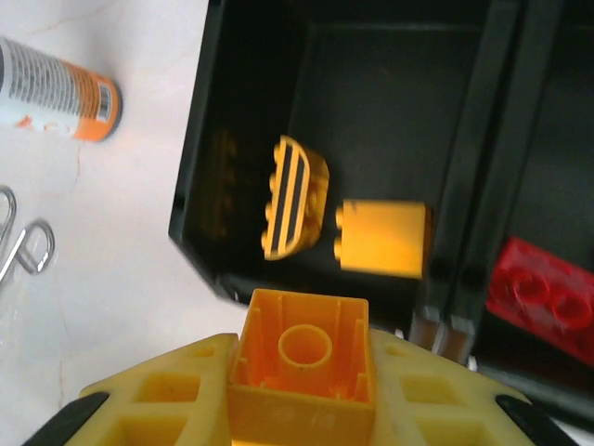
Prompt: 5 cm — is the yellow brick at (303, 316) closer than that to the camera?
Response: no

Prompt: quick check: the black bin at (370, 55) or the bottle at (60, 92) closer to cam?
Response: The black bin.

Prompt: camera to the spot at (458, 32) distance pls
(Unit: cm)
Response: About 18.5 cm from the camera.

